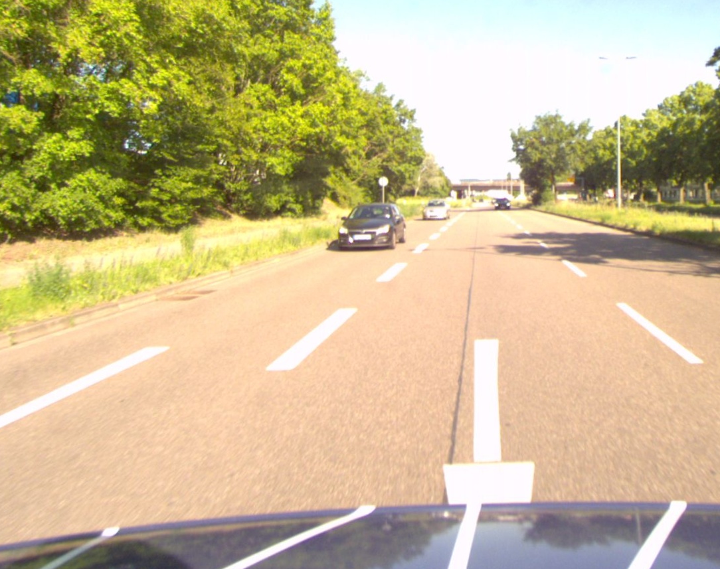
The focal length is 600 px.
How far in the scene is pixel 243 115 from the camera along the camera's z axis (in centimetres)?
2349

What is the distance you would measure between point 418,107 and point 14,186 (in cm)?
4461

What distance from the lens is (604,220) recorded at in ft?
89.2

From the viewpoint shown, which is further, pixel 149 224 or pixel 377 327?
pixel 149 224

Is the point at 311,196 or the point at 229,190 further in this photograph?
the point at 311,196

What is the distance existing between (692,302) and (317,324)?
5333 millimetres

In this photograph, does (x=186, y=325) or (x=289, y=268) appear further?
(x=289, y=268)

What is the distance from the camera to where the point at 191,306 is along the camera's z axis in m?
10.9

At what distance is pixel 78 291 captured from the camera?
35.3 ft

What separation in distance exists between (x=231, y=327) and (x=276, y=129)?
18292mm

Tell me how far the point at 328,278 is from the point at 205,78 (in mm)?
11421

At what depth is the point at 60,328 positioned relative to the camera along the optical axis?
870 centimetres

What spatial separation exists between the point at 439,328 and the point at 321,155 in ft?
87.1

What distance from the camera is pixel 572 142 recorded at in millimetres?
57498

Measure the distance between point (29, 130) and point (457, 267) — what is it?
383 inches

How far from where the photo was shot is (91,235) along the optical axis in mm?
19327

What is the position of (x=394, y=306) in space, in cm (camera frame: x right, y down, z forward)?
(63, 32, 967)

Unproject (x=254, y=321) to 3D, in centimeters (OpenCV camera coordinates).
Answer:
(-139, 47, 921)

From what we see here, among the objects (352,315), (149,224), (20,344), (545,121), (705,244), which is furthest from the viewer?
(545,121)

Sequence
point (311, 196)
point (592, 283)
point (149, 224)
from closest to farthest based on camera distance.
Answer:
point (592, 283)
point (149, 224)
point (311, 196)

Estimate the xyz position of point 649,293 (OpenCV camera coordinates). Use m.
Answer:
(4.55, 0.17, 8.87)

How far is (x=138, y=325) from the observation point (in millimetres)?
9421

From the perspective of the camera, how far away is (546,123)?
61157 mm
